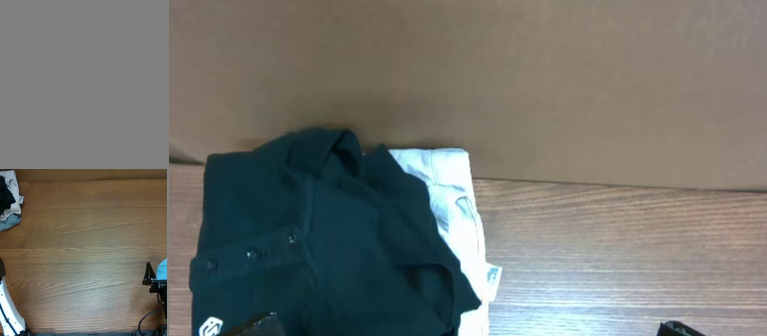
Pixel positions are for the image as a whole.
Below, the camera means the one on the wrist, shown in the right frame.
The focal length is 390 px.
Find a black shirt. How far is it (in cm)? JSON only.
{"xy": [328, 256], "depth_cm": 30.5}
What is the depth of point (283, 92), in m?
0.346
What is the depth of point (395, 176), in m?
0.372
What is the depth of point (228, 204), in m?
0.331
